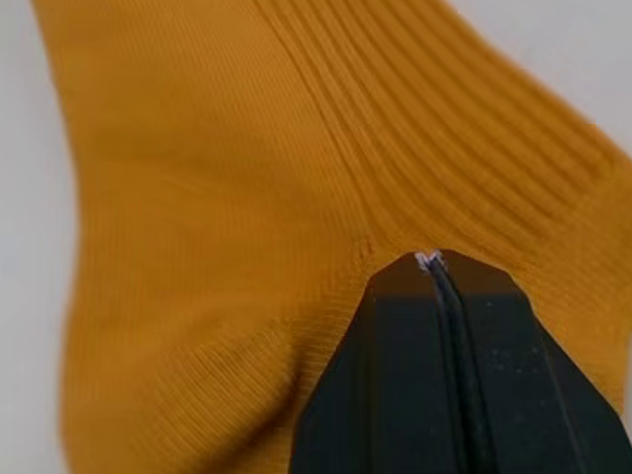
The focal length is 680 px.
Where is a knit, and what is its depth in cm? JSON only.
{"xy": [290, 119], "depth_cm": 11.6}
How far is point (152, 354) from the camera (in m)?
0.09
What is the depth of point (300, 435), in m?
0.06
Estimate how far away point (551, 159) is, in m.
0.11
